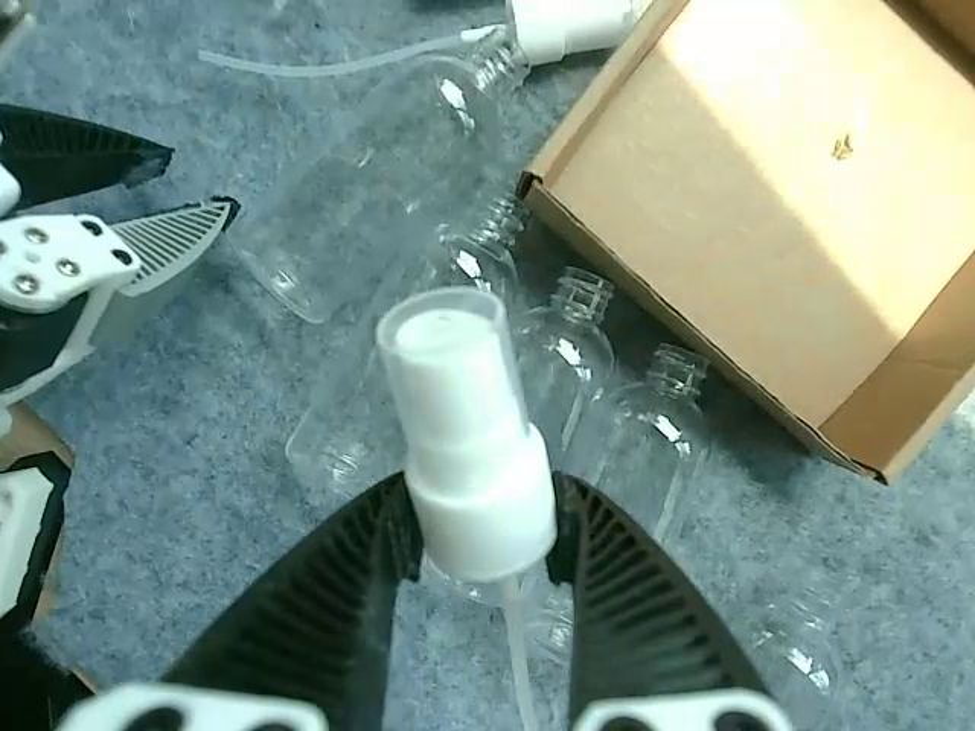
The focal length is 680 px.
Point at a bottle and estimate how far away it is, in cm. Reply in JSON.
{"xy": [567, 361], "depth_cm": 25.4}
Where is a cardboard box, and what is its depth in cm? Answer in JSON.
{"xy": [764, 166], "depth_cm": 25.3}
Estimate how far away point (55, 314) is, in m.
0.160
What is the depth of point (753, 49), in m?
0.250
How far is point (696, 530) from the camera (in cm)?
26.0
